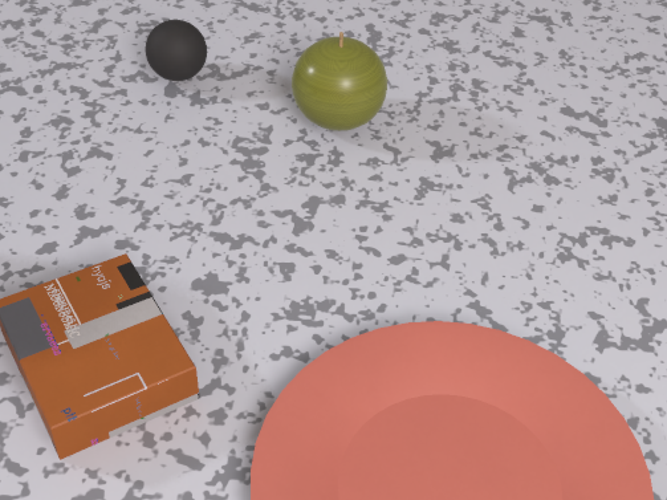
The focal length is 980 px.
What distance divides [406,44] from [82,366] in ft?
1.252

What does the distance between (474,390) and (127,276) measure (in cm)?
19.4

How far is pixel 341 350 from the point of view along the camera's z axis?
517mm

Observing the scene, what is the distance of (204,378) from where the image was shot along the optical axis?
521mm

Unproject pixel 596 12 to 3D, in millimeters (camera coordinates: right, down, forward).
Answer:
(215, -195, 792)

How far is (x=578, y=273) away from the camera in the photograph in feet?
1.905

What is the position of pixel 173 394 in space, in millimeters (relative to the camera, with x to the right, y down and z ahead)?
(-80, 72, 497)

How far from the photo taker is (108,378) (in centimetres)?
48.7

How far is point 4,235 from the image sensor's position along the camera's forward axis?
0.594 metres

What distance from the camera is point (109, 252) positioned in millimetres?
585

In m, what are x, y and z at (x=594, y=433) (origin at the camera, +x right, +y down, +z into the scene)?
(0.130, 0.091, 0.486)

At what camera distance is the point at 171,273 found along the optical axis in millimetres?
574

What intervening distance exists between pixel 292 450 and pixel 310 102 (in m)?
0.253

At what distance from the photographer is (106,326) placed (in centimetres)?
51.0

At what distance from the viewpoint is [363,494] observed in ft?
1.539
